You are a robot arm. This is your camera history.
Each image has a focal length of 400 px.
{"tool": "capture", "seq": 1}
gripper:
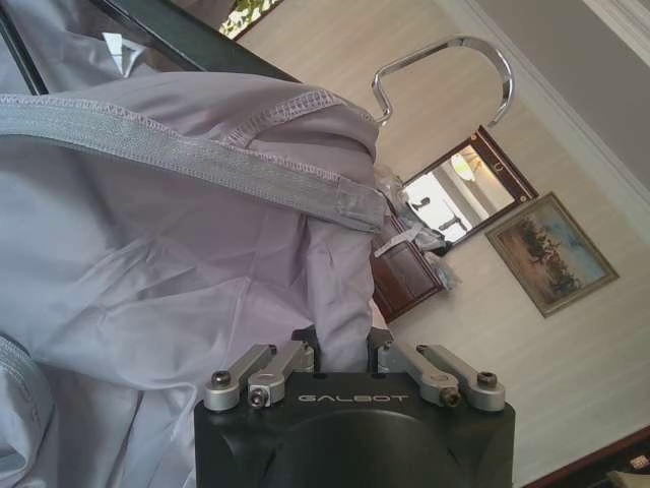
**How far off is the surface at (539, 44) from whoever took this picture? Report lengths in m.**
Approximately 3.01 meters.

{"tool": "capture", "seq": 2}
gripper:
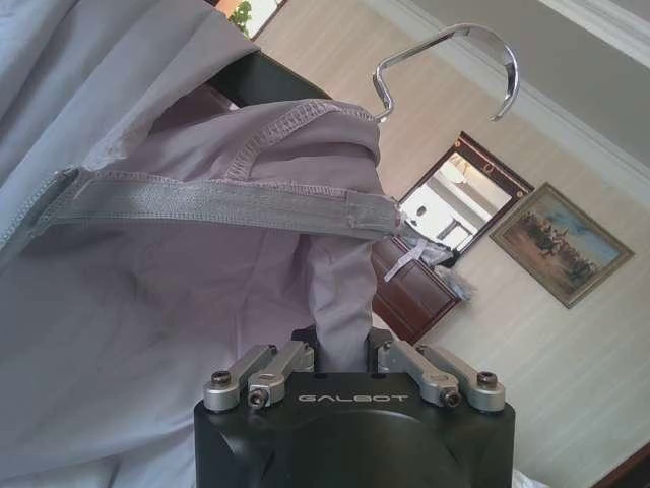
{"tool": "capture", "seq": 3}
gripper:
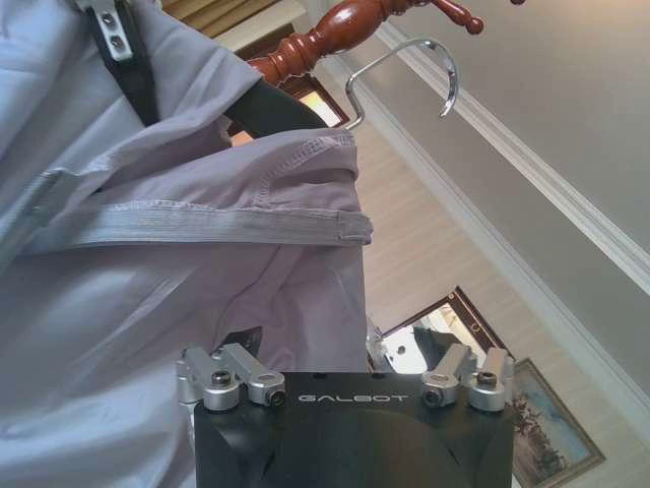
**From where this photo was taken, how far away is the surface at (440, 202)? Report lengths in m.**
Approximately 3.99 meters.

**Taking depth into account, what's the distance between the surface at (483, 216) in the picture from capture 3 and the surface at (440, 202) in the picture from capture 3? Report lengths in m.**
Approximately 0.44 meters.

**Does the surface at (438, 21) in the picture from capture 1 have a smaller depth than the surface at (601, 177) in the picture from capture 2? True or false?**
False.

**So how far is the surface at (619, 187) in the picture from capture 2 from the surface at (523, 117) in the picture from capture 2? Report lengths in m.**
Approximately 0.90 meters.

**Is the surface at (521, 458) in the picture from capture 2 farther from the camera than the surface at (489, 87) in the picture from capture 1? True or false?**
False.

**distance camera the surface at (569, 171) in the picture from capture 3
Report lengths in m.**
Approximately 2.60 meters.

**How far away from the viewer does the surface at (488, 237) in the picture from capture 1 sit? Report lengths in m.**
Approximately 3.29 meters.

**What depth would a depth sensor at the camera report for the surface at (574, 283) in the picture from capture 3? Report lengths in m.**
Approximately 2.98 meters.

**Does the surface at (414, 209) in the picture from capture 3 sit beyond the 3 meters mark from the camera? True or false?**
True.

